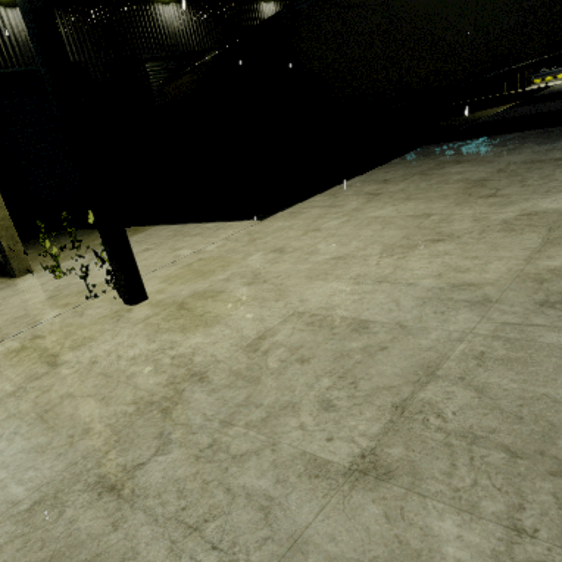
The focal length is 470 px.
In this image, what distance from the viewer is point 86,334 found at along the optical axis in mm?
3923

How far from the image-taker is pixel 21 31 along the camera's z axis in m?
12.2

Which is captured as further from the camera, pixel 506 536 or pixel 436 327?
pixel 436 327

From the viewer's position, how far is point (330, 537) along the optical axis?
1.56 metres

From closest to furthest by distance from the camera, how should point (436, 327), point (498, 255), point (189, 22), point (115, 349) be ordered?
1. point (436, 327)
2. point (115, 349)
3. point (498, 255)
4. point (189, 22)

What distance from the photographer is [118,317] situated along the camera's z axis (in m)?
4.19

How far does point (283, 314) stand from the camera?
3.51 metres

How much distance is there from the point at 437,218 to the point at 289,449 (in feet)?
12.2

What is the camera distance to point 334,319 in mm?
3241

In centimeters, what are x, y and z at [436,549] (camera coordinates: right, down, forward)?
(49, 86, 145)

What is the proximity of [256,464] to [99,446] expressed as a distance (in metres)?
0.91

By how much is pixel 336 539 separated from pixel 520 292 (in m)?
2.19

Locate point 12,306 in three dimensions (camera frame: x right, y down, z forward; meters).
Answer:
(-3.12, 0.32, 5.24)

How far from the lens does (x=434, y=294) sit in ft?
10.9

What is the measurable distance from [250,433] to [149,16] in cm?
1601

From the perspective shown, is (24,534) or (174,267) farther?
(174,267)

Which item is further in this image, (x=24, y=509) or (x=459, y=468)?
(x=24, y=509)

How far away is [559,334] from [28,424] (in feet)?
9.93

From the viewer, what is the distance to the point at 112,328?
393 centimetres

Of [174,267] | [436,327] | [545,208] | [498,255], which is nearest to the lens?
[436,327]

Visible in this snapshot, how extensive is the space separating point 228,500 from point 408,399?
38.4 inches

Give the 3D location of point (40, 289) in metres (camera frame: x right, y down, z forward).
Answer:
(-3.05, 0.13, 5.76)

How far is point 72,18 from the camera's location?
13239 mm
